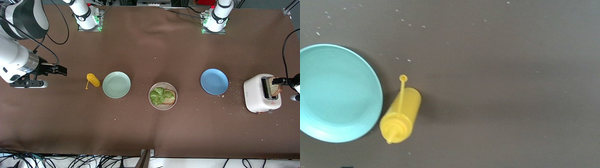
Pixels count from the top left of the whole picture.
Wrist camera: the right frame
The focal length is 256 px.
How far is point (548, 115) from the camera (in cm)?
52.7
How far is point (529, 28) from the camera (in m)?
0.482
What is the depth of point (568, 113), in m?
0.527
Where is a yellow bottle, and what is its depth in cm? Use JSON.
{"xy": [401, 116], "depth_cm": 37.4}
